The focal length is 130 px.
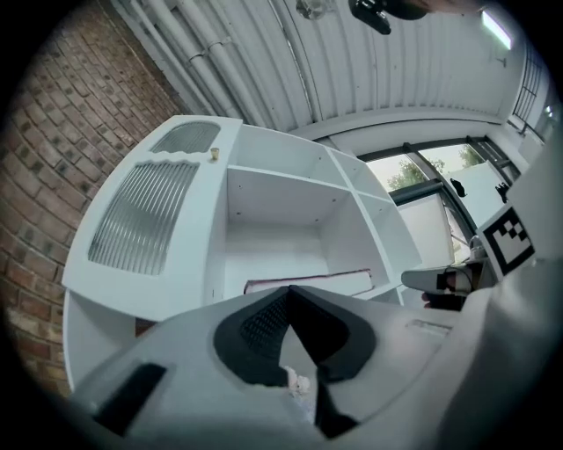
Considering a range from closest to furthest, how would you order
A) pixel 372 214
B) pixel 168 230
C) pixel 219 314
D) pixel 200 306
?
pixel 219 314
pixel 200 306
pixel 168 230
pixel 372 214

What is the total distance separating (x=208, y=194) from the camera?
0.717ft

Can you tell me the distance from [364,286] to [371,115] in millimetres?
1788

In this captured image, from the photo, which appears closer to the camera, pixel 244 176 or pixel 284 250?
pixel 244 176

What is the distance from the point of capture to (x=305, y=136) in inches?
50.70

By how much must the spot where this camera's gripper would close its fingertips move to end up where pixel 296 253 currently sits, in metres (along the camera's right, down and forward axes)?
(0.035, 0.065, 0.390)

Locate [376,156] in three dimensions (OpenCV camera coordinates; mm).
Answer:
(1128, -816, 1356)

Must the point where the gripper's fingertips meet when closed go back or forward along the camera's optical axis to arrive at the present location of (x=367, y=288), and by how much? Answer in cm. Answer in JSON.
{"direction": "forward", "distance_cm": 14.0}

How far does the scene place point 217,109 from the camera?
0.798 metres

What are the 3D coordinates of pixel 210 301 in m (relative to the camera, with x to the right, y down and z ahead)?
(-0.116, 0.125, 0.175)

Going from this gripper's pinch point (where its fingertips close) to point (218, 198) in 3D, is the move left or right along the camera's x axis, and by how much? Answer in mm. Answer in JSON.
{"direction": "left", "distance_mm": 131}

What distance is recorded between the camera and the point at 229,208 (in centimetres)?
42.0

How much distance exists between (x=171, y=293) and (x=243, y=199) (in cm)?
31.6

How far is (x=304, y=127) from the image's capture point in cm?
133.0

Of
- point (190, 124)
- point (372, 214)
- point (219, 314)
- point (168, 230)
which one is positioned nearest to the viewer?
point (219, 314)

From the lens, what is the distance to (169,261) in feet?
0.467

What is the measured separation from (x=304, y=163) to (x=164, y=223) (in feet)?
2.093

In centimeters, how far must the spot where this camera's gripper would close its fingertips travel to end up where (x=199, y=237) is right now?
15.1

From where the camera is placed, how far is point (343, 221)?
44.7cm

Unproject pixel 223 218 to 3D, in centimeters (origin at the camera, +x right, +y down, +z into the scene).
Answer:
(-15.2, -1.1, 30.9)

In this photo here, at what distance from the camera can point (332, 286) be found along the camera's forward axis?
230mm

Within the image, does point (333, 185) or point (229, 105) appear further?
point (229, 105)

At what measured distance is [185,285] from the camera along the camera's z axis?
0.448 feet

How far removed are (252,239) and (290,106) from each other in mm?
1490

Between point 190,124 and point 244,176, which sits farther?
point 190,124

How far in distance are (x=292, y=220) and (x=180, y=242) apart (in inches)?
16.27

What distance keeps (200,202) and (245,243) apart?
0.910ft
